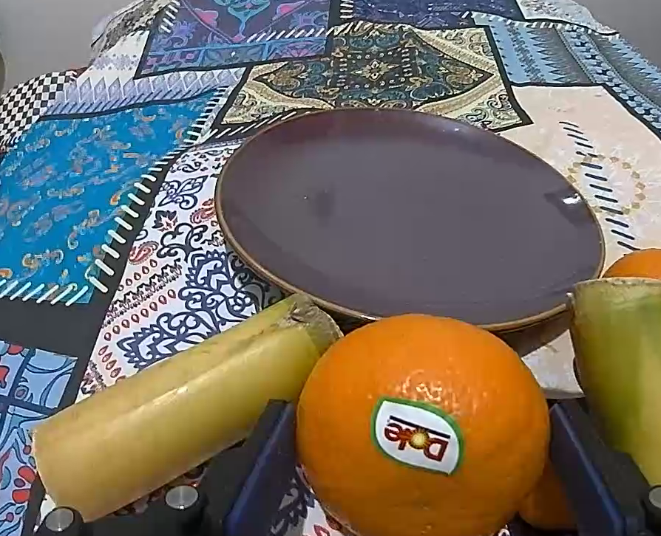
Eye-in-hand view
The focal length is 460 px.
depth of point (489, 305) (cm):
17.0
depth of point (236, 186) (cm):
21.4
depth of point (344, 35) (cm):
41.1
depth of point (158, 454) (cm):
12.2
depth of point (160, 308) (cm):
19.1
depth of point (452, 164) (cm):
25.9
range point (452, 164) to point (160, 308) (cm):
18.0
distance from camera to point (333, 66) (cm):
38.4
